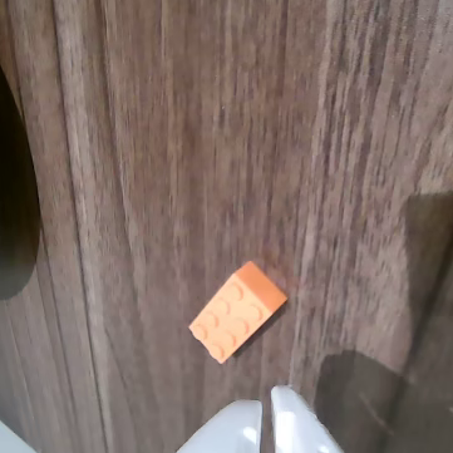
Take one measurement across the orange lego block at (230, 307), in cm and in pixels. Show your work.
Real span ≈ 1.6 cm
Opposite edges: (217, 294), (254, 331)
Apparent span = sqrt((254 - 217)^2 + (331 - 294)^2) = 52 px
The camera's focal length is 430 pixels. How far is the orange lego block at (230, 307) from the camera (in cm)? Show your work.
Depth = focal length * real span / apparent span = 430 * 1.6 / 52 = 13.2 cm
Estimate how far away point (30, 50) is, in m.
0.167
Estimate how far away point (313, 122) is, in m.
0.111
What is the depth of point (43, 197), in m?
0.198
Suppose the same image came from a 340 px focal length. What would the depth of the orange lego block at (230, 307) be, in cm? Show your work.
Depth = focal length * real span / apparent span = 340 * 1.6 / 52 = 10.5 cm
